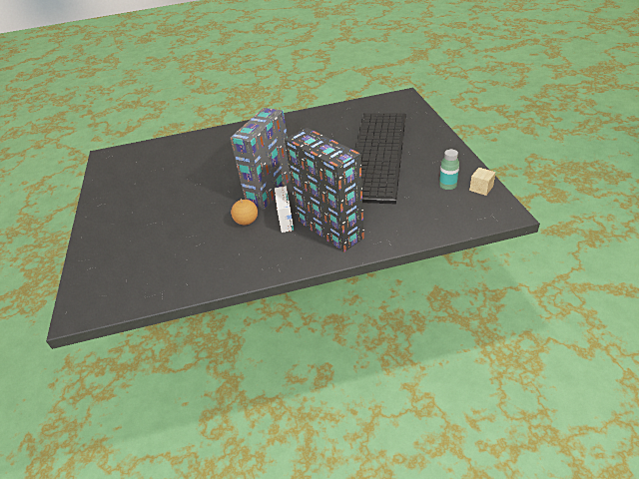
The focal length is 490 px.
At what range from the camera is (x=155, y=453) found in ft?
4.628

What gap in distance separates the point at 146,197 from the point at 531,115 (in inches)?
85.16

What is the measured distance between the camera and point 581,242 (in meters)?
1.883

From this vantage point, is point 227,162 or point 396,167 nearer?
point 396,167

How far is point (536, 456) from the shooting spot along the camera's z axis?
1307 mm

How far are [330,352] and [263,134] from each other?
81.0cm

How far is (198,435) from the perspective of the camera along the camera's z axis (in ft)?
4.723

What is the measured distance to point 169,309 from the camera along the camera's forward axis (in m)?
0.991

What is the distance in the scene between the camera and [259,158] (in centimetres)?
112.7

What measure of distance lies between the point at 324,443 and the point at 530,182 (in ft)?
4.917

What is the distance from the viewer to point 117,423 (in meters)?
1.493

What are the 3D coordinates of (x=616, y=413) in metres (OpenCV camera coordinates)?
(0.841, 0.493, 1.374)

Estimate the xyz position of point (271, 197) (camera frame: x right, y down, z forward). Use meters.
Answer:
(-0.122, -0.107, 1.221)

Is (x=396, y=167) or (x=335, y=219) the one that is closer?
(x=335, y=219)

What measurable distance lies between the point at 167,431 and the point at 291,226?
0.794 metres

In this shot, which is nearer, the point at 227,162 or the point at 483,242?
the point at 483,242

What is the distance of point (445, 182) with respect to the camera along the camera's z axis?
1191 mm

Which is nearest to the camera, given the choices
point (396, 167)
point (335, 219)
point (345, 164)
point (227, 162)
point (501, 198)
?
point (345, 164)

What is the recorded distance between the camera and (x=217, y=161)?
1401mm

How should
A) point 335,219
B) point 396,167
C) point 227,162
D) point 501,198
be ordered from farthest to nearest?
point 227,162, point 396,167, point 501,198, point 335,219

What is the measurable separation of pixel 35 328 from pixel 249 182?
1.195 m

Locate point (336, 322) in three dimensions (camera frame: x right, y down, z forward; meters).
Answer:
(0.061, 0.292, 1.704)

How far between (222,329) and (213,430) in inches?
14.78
